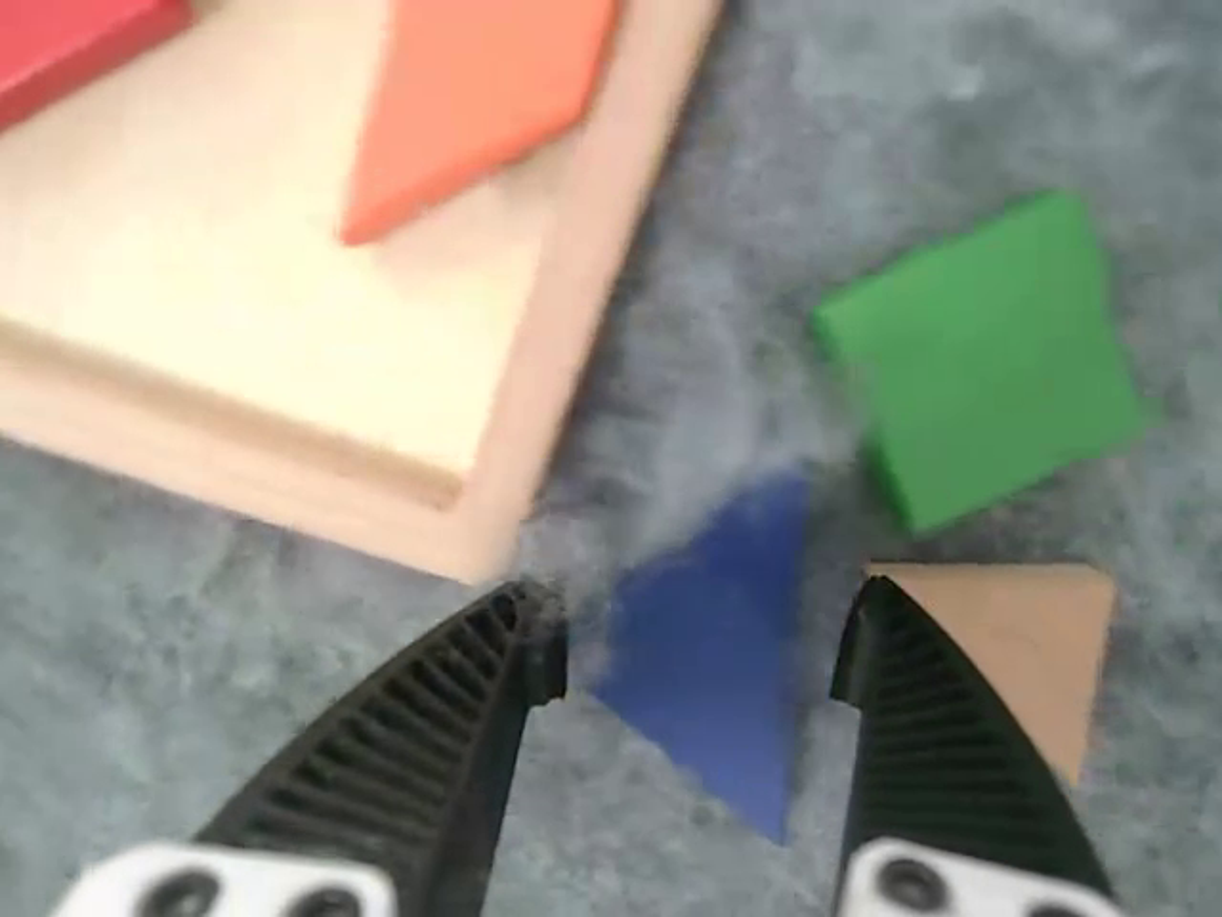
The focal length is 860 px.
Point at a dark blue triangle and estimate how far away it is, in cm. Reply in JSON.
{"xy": [716, 650], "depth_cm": 13.1}
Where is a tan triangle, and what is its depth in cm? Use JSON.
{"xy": [1022, 642], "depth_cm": 12.5}
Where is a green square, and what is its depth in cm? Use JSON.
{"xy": [982, 354], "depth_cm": 11.3}
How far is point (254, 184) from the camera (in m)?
0.12
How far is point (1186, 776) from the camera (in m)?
0.14
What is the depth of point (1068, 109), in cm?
11.3
